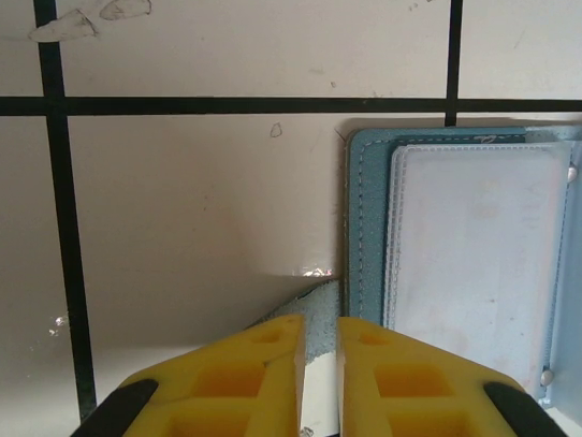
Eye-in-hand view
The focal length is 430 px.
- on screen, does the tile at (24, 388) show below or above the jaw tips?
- Below
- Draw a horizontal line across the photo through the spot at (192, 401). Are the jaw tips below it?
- No
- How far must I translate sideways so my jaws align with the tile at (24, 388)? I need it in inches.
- Left 2.7 inches
